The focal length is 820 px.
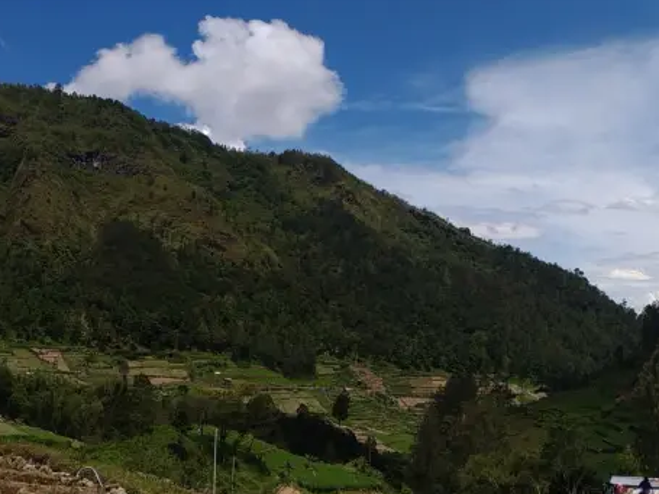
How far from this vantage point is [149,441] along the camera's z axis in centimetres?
5657

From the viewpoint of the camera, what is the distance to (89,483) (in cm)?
2218

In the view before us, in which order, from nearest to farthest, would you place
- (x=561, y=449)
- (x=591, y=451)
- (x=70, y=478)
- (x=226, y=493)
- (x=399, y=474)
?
(x=70, y=478)
(x=226, y=493)
(x=561, y=449)
(x=591, y=451)
(x=399, y=474)

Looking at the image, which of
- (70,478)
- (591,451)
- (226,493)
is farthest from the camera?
(591,451)

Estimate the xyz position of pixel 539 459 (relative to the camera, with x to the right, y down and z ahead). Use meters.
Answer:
(11.88, 12.03, 45.82)

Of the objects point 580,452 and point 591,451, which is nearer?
point 580,452

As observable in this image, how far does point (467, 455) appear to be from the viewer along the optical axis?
188 ft

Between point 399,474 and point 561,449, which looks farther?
point 399,474

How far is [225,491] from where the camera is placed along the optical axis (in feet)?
121

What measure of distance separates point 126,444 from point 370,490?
70.5 feet

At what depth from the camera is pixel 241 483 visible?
56.4m

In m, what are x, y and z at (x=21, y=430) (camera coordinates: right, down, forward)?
(-21.01, 12.62, 58.35)

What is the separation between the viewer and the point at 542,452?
1868 inches

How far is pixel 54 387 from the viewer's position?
79.3 metres

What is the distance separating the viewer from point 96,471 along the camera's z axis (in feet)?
75.5

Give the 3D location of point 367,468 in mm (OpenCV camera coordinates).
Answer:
(3526, 20230, 75248)

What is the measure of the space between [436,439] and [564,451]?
18.6 meters

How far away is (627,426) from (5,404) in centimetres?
5687

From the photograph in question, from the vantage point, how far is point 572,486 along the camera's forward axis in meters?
43.4

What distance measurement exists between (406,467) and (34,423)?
32078mm

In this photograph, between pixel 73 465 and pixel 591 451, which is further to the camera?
pixel 591 451

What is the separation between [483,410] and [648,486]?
88.6ft

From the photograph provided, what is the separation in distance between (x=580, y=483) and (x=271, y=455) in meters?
31.2
